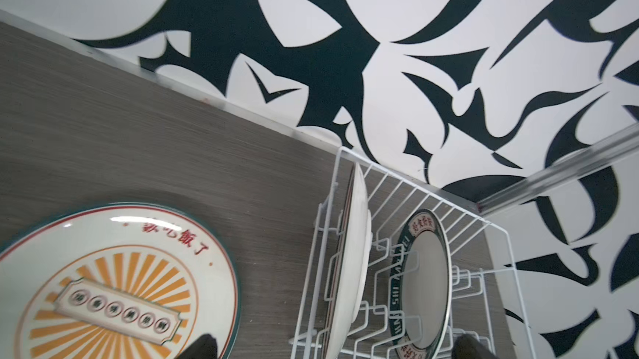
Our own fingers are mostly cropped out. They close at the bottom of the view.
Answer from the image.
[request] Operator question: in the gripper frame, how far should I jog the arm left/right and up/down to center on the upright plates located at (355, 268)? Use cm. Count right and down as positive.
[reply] 0.5, 3.1
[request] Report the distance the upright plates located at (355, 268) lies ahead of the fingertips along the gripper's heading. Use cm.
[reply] 7.9
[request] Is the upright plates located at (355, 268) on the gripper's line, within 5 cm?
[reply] Yes
